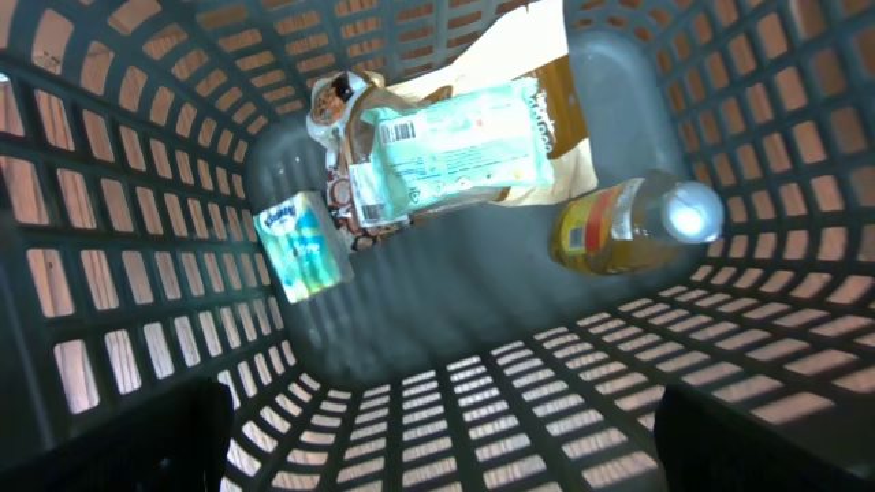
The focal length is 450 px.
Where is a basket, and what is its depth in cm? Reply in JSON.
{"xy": [156, 145], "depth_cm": 25.1}
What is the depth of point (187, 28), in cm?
23.7
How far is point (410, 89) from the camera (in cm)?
36.1
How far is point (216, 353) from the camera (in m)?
0.25
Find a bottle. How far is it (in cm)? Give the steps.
Location: (624, 227)
Opposite edges: (619, 184), (651, 267)
Span in pixels = √((651 - 619)² + (267 - 184)²) = 89 px
Real span ≈ 5.1 cm
Distance = focal length × real span / span in pixels = 450 × 5.1 / 89 = 25.8 cm
